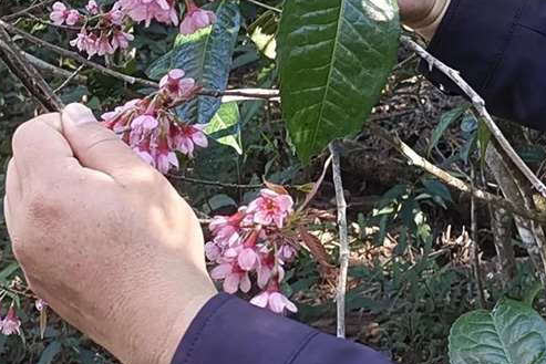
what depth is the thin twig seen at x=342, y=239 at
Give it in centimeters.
~77.2cm
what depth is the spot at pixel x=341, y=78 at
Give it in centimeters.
~66.0cm
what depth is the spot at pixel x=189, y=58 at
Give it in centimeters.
~91.4cm
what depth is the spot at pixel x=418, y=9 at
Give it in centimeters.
~86.3cm
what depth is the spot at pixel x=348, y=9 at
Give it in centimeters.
~66.6cm
